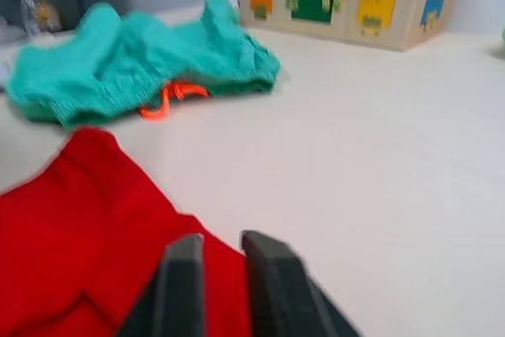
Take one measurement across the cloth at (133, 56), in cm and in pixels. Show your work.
Physical size ≈ 28.9 cm
Edges: (10, 81), (246, 35)
Size in the image = sqrt((246 - 10)^2 + (81 - 35)^2) = 240 px
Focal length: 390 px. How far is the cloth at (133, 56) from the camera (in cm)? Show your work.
Depth = focal length * physical size / size in the image = 390 * 28.9 / 240 = 47.0 cm
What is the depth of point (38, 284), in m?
0.17
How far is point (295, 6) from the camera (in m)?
0.60
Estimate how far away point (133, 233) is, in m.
0.21
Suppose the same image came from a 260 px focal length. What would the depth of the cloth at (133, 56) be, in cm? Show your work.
Depth = focal length * physical size / size in the image = 260 * 28.9 / 240 = 31.3 cm
